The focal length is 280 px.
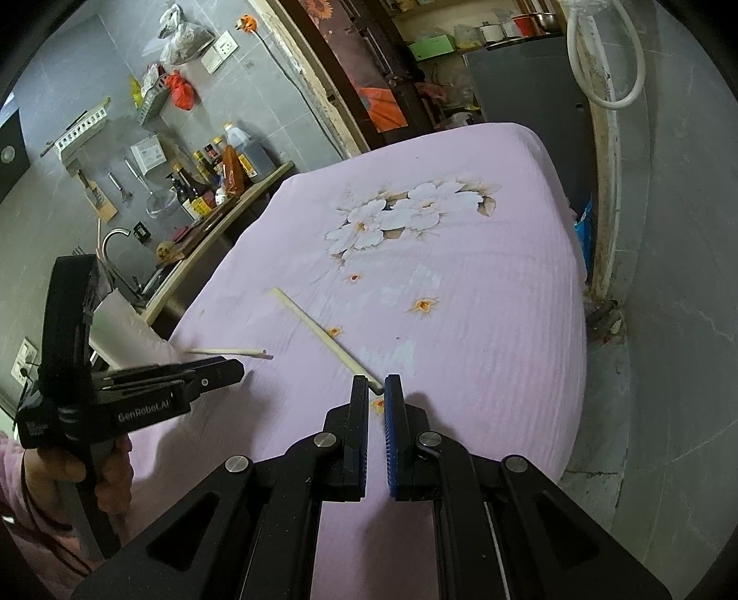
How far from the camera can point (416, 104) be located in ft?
3.71

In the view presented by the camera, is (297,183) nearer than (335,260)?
No

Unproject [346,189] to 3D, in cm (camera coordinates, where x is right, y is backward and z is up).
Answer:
(-3.5, -36.9, 17.1)

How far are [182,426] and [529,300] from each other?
0.27 metres

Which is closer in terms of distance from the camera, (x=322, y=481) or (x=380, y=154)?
(x=322, y=481)

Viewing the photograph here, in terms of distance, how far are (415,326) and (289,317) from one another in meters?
0.11

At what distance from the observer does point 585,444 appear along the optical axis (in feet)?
1.74

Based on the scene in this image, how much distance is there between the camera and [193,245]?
25.69 inches

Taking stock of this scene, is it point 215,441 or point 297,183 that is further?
point 297,183

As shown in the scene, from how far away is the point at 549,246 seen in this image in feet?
0.49

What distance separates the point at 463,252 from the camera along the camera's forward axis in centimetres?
17.6

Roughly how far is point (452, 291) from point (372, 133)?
83.4 cm

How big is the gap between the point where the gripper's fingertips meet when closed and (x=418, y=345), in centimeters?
3.4

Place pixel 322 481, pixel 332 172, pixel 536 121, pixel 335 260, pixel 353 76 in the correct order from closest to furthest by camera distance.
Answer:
pixel 322 481 → pixel 335 260 → pixel 332 172 → pixel 536 121 → pixel 353 76

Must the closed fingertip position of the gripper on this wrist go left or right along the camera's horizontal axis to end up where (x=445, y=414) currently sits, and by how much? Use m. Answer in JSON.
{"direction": "right", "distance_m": 0.031}

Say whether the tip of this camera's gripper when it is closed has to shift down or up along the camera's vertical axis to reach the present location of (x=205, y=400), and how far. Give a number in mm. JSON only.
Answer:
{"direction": "down", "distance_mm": 36}

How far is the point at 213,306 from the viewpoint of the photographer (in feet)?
1.09

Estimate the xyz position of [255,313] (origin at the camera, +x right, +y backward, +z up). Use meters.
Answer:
(-0.109, -0.253, -0.001)

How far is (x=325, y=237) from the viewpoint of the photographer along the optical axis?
0.29m

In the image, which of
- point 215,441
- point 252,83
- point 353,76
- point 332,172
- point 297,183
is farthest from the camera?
point 353,76

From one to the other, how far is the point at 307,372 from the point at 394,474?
10.9 cm

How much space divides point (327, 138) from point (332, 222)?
23.14 inches

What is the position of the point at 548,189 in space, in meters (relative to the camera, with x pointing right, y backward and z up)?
(0.145, -0.184, 0.101)

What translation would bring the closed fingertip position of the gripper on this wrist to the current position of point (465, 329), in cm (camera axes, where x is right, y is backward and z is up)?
(4.6, -0.9, 2.8)

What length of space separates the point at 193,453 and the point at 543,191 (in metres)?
0.34

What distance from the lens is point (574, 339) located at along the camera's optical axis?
0.375 ft

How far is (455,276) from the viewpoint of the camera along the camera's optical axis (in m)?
0.17
